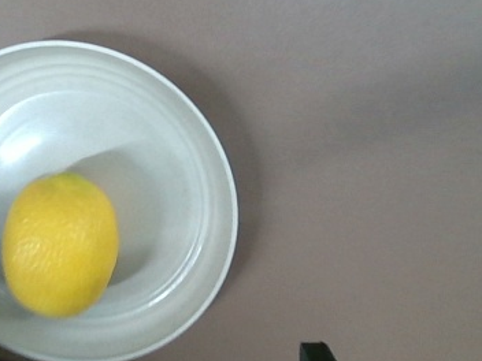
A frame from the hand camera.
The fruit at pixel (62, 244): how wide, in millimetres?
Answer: approx. 61 mm
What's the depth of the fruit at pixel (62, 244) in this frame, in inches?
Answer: approx. 10.6 in
